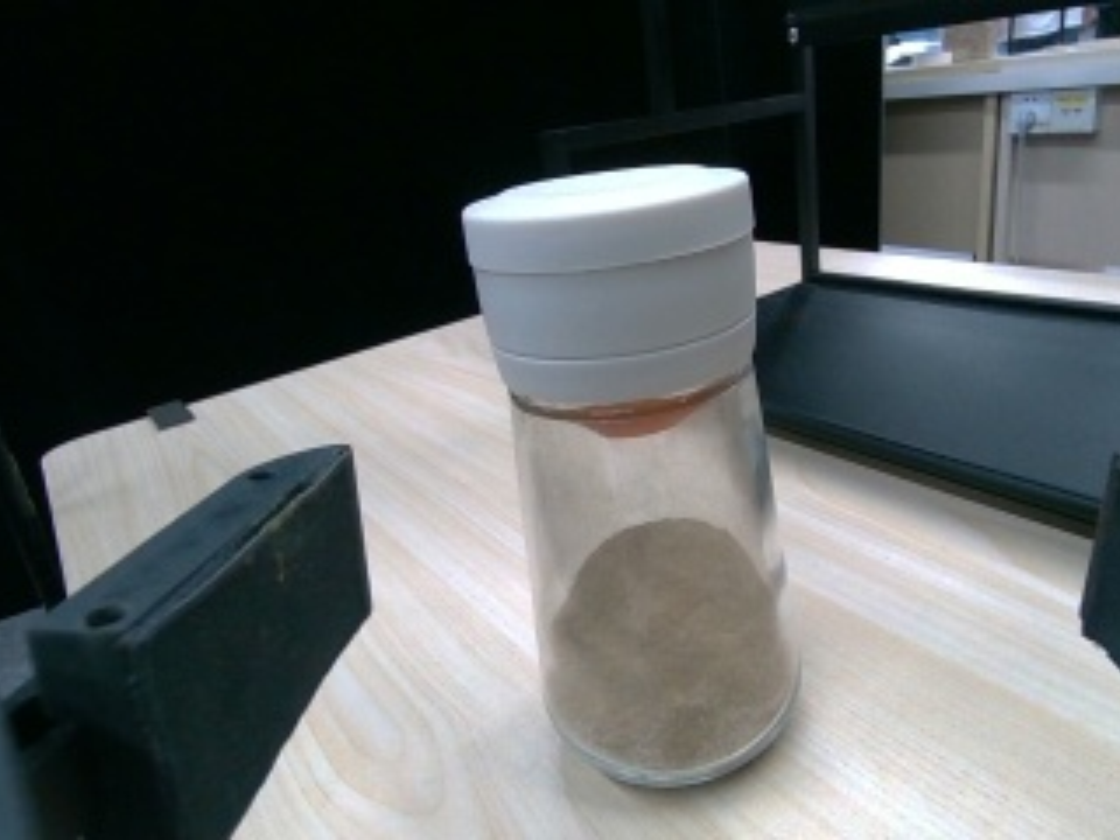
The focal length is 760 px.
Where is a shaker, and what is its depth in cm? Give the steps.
Pixel: (652, 474)
Edges: (518, 493), (768, 465)
Apparent span = √((768 - 518)² + (493 - 465)²) = 252 px
Real span ≈ 5.6 cm
Depth = focal length · real span / apparent span = 760 · 5.6 / 252 = 16.9 cm
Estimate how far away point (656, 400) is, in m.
0.146
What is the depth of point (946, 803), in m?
0.176
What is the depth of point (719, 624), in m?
0.172
